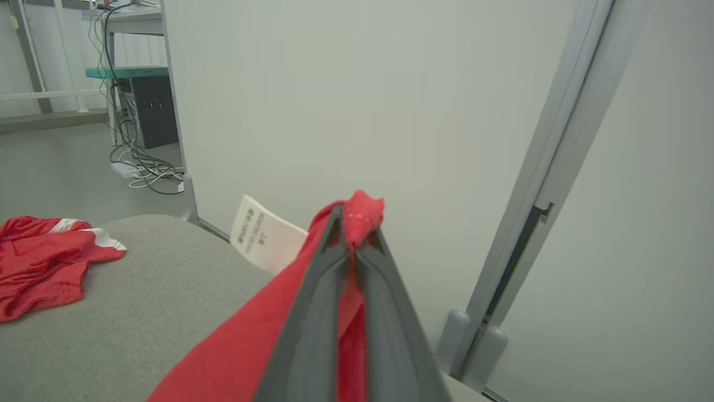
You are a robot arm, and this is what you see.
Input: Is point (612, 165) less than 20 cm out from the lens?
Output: No.
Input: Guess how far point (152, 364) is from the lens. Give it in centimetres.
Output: Depth: 25.6 cm.
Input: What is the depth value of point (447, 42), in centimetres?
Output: Close to 39.4 cm.
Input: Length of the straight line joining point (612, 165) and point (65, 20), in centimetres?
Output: Close to 307.1 cm.
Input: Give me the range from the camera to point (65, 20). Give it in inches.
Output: I'd estimate 71.2 in.
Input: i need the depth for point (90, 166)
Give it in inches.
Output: Maybe 57.7 in.
